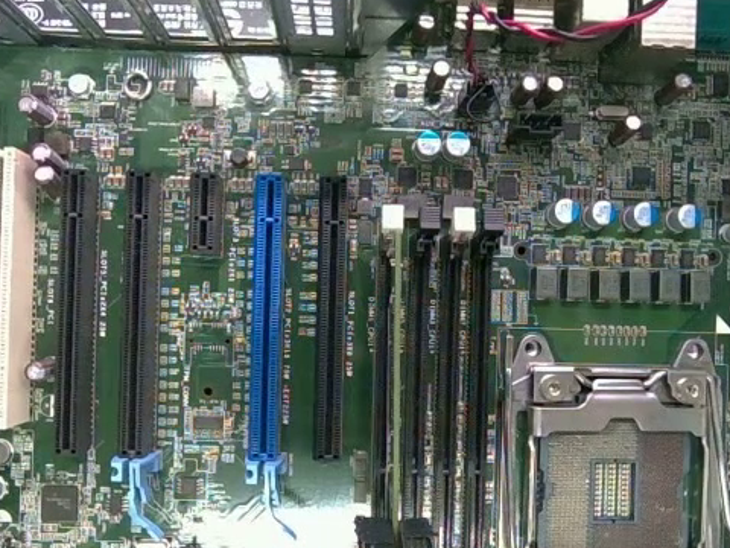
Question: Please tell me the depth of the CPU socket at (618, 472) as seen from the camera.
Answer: The camera is separated from the CPU socket at (618, 472) by 195 millimeters.

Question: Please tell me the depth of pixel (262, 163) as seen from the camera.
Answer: The camera is separated from pixel (262, 163) by 201 millimeters.

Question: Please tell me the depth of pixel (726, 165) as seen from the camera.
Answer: The camera is separated from pixel (726, 165) by 207 millimeters.

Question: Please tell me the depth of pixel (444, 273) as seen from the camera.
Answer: The camera is separated from pixel (444, 273) by 198 millimeters.

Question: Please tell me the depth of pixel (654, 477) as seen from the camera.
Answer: The camera is separated from pixel (654, 477) by 195 millimeters.

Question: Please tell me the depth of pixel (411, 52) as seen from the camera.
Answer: The camera is separated from pixel (411, 52) by 206 millimeters.

